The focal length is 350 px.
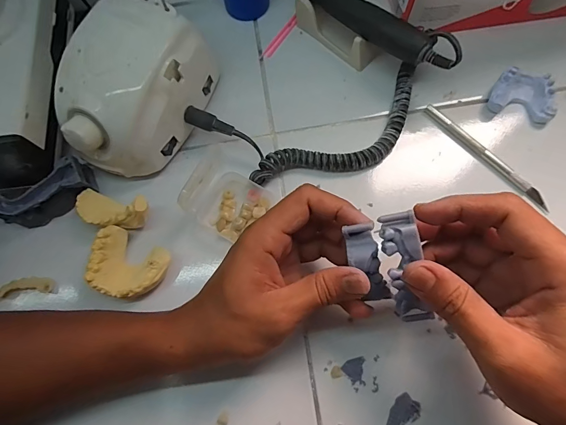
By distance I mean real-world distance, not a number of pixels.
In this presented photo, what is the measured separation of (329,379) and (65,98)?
12.14 inches

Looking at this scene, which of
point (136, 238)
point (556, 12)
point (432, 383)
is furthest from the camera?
point (556, 12)

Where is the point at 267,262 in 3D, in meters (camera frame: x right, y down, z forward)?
(-0.011, 0.033, 0.231)

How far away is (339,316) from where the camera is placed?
29.0 centimetres

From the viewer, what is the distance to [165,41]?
0.284m

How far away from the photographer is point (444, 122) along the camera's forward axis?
0.329 meters

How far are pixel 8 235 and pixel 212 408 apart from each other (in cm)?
24.0

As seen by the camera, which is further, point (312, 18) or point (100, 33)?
point (312, 18)

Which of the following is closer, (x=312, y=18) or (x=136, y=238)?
(x=136, y=238)

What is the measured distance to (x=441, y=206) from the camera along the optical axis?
0.207 m

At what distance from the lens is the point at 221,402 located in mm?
272

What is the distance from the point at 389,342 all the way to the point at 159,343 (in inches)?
6.94

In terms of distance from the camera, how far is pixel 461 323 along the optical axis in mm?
192

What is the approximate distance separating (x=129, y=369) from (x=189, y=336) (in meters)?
0.045

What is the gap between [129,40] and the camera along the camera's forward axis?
275 mm

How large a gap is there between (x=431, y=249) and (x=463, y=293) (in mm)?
49

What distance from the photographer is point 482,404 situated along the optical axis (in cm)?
26.2

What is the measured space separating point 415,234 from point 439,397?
0.475ft

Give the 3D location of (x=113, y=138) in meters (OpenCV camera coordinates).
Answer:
(-0.140, -0.061, 0.287)

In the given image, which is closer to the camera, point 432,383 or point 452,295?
point 452,295

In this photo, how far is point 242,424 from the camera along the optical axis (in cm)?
26.8

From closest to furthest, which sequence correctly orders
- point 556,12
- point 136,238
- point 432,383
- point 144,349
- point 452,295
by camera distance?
point 452,295, point 144,349, point 432,383, point 136,238, point 556,12

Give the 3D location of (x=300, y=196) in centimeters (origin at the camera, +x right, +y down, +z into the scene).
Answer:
(1.2, -1.1, 23.2)
